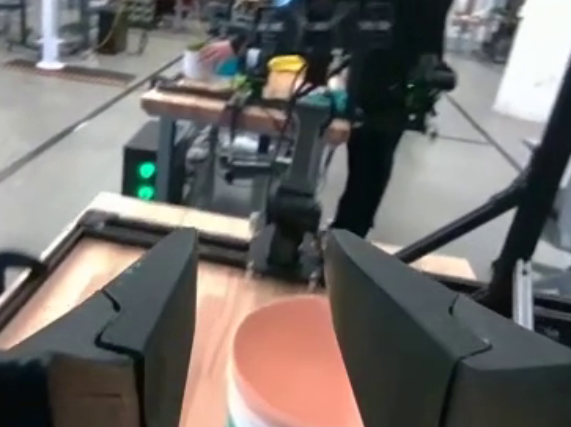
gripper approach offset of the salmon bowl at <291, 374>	238 mm.
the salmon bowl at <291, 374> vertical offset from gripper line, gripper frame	249 mm down.
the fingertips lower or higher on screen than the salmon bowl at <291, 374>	Higher.
